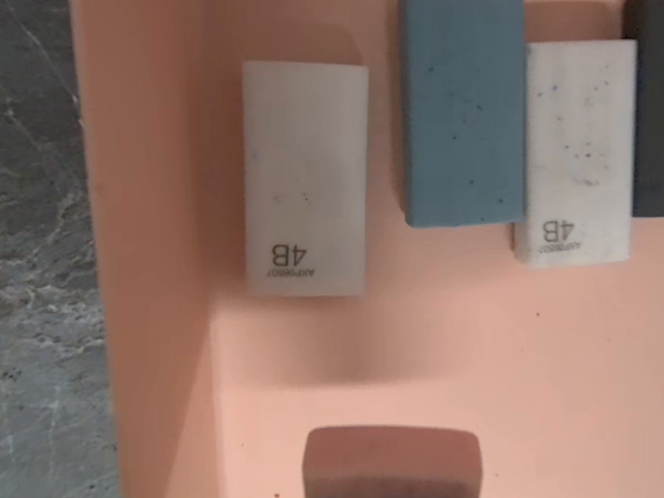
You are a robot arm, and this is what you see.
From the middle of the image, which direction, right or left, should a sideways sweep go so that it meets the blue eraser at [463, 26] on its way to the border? Right.
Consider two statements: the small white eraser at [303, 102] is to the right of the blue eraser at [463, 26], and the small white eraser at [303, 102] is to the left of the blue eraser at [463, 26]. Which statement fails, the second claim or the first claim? The first claim.
